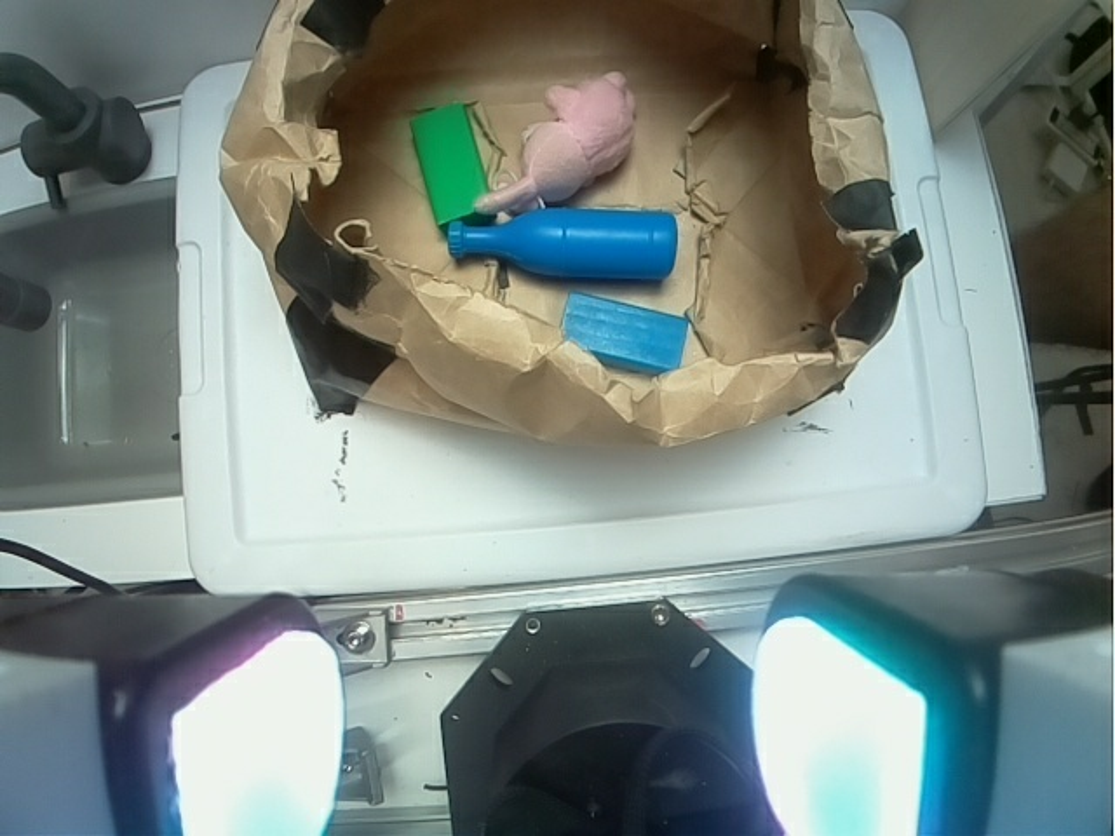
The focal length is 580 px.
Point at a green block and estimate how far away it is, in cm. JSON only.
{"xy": [450, 161], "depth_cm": 29.8}
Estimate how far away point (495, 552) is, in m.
0.29
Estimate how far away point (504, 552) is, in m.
0.29
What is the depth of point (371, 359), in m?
0.24
